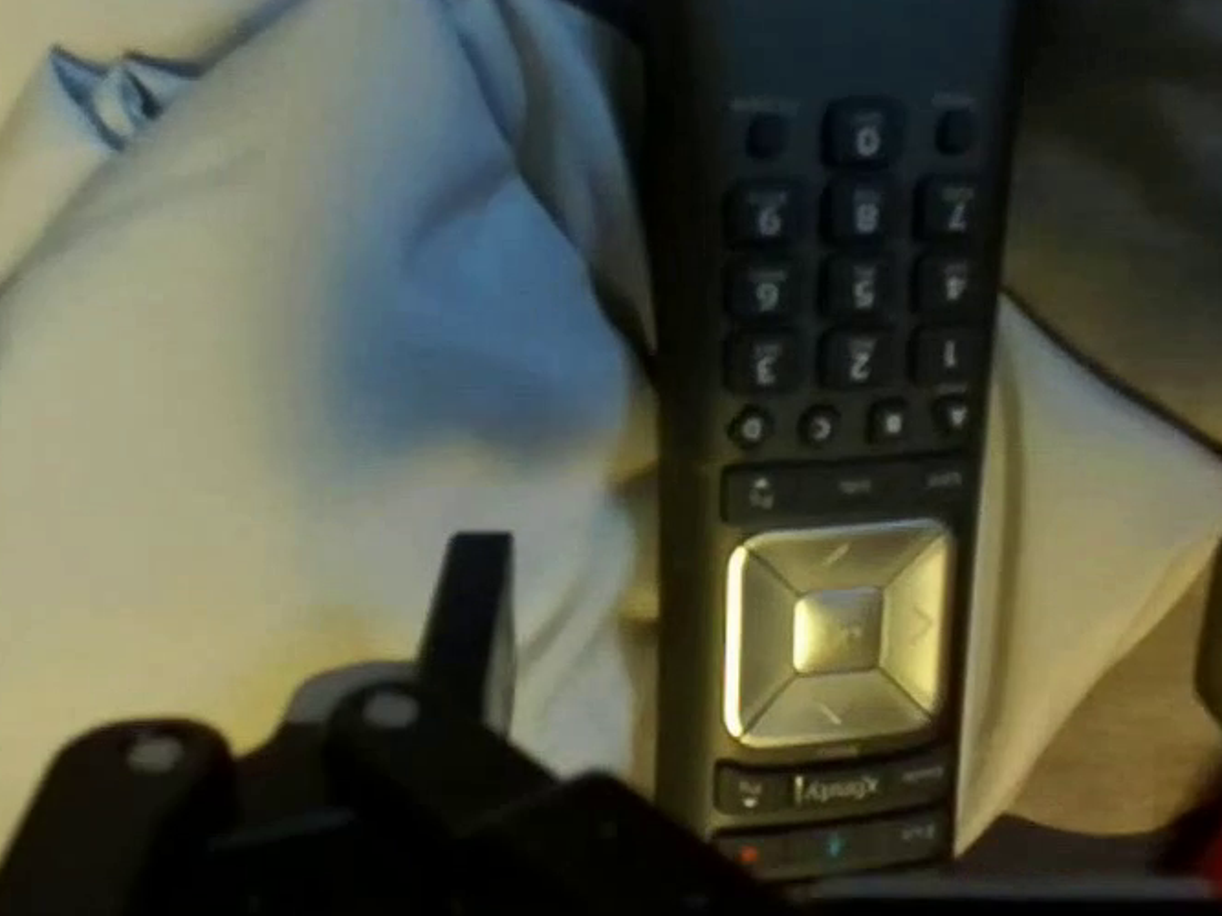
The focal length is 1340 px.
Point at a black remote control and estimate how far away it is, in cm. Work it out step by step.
Location: (829, 52)
Edges: (662, 414), (984, 414)
Apparent size = 984 - 662 = 322 px
True size: about 4.4 cm
Depth = focal length * true size / apparent size = 1340 * 4.4 / 322 = 18.3 cm
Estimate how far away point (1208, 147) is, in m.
0.19
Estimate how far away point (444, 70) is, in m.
0.16
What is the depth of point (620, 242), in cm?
18.5
